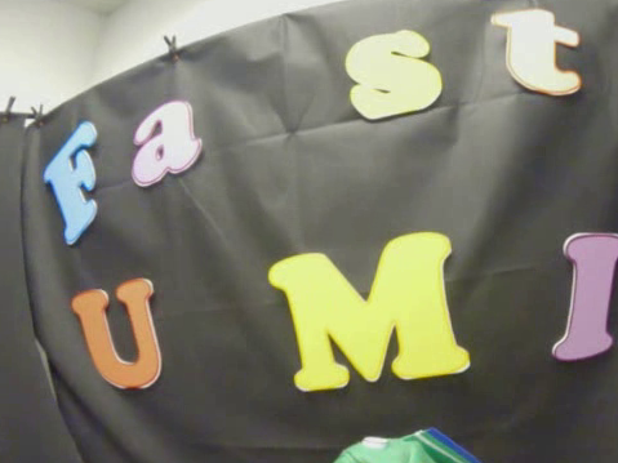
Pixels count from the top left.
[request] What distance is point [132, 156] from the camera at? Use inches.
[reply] 39.2 inches
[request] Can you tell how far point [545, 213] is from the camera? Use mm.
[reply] 683 millimetres
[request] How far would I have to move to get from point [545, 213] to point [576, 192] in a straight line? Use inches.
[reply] 3.2 inches
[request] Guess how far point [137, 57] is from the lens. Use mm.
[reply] 1084 millimetres
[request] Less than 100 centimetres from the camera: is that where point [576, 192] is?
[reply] yes
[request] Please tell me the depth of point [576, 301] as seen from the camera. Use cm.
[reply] 64.9 centimetres
